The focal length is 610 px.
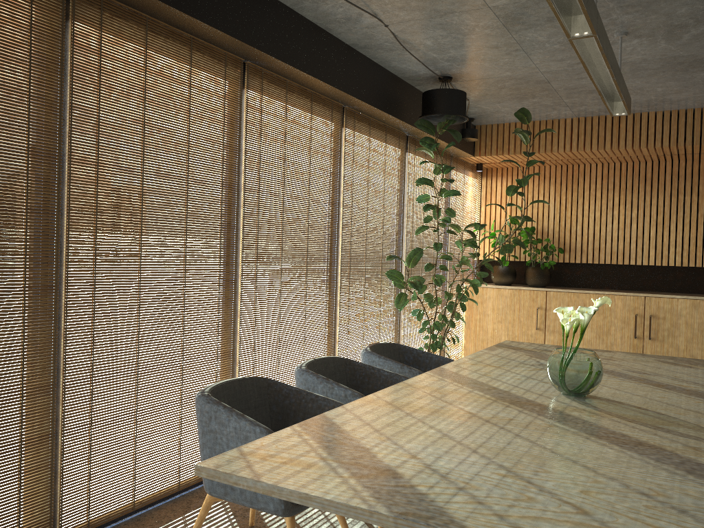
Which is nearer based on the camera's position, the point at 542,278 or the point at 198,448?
the point at 198,448

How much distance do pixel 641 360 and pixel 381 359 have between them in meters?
1.95

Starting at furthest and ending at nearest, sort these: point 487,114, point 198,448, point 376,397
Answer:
point 487,114
point 198,448
point 376,397

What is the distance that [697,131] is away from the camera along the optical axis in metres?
7.11

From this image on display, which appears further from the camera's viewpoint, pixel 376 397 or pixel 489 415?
pixel 376 397

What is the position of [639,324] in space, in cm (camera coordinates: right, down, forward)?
(372, 78, 789)

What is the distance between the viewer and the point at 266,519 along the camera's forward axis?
3.78 metres

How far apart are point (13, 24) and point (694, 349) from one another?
782 centimetres

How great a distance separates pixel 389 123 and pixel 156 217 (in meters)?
3.36

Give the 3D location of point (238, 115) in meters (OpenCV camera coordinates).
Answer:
(-0.83, -1.09, 4.48)

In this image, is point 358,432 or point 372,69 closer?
point 358,432

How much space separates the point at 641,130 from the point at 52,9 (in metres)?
6.82

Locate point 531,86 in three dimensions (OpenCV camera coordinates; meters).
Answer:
(1.90, -1.88, 6.44)

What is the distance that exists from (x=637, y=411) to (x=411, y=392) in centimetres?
112

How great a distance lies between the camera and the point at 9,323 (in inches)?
119

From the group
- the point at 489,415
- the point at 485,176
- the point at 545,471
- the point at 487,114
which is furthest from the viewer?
the point at 485,176

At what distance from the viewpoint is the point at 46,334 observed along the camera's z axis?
329 centimetres

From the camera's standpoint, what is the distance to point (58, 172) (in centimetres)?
323

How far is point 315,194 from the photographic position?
5420 millimetres

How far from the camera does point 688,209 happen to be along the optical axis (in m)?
8.16

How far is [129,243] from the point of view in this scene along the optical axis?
365cm

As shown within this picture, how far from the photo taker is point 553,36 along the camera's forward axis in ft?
16.3

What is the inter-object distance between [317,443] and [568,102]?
595 cm
